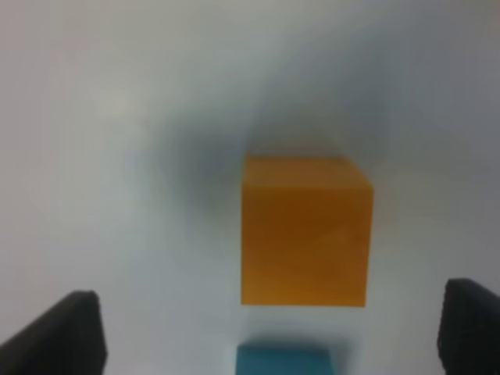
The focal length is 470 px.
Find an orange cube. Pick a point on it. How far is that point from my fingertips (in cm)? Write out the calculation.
Where the fingertips would meet: at (261, 306), depth ~ 12.0 cm
Orange cube: at (306, 210), depth ~ 14.9 cm
Ahead = object depth - fingertip depth = 14.9 - 12.0 = 2.9 cm
Right of the fingertips ~ 1.5 cm
Down from the fingertips ~ -2.3 cm
Distance = sqrt(ahead**2 + right**2 + down**2) = sqrt(2.9**2 + 1.5**2 + (-2.3)**2) = 4.0 cm
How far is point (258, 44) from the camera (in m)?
0.176
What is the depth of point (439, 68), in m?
0.178
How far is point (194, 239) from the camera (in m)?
0.196
